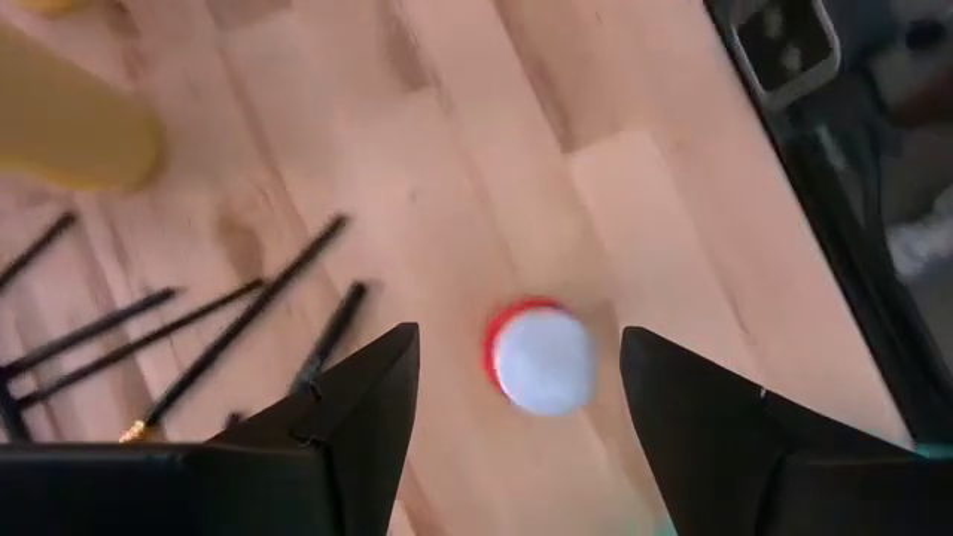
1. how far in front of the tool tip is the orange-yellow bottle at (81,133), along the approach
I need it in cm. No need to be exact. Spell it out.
nine centimetres
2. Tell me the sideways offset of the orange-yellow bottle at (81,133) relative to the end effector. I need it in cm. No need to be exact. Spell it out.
left by sixteen centimetres
